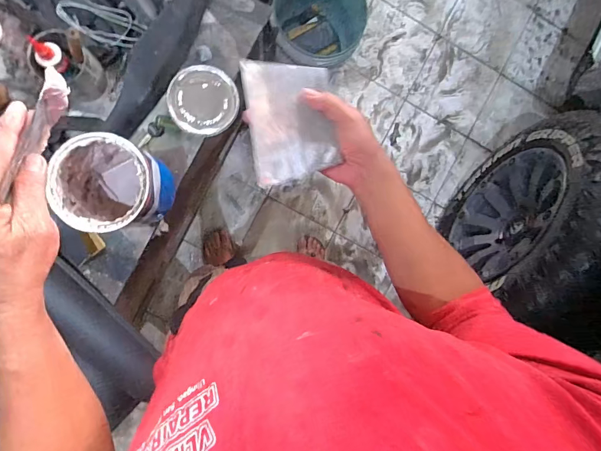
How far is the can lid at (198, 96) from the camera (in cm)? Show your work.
Endpoints: (166, 100), (239, 100)
Actual span: about 16.1 cm
Span in the image = 239 - 166 = 73 px
Focal length: about 380 px
Distance from the camera = focal length * actual span / span in the image = 380 * 16.1 / 73 = 83.8 cm
